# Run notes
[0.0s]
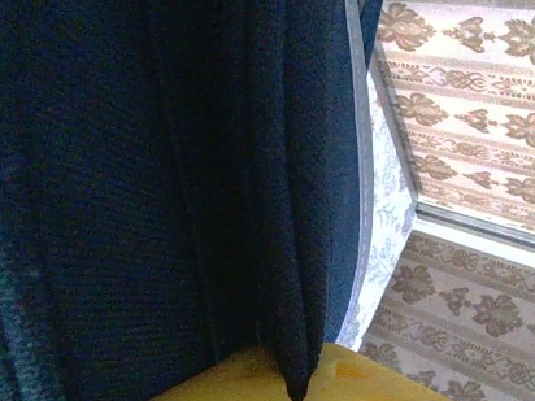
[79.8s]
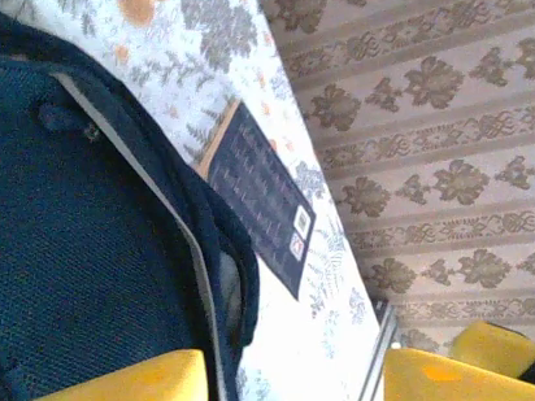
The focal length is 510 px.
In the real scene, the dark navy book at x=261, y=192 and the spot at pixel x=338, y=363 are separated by 26 cm, point to point.
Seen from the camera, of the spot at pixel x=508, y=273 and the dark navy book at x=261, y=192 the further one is the spot at pixel x=508, y=273.
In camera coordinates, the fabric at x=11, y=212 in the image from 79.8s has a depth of 20 cm.
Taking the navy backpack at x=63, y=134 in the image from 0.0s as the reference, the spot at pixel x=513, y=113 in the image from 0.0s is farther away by 46 cm.
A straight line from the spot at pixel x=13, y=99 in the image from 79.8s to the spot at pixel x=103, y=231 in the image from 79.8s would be 7 cm long.
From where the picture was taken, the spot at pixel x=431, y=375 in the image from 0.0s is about 76 cm away.
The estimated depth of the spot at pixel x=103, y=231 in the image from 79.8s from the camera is 24 cm.
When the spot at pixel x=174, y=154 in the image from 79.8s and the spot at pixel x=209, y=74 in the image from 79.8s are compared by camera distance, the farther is the spot at pixel x=209, y=74 in the image from 79.8s.
